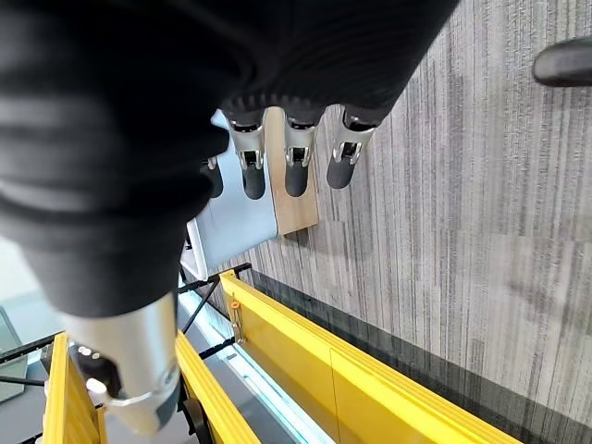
[request] Please determine whether point (480, 42) is closer to the camera than point (476, 408). True or false?
[reply] true
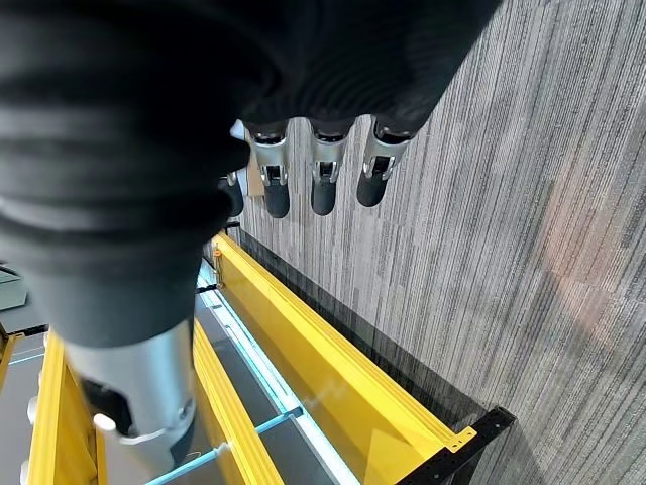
[request] Please determine whether point (42, 300) is closer to the camera than point (525, 304). True or false?
[reply] true
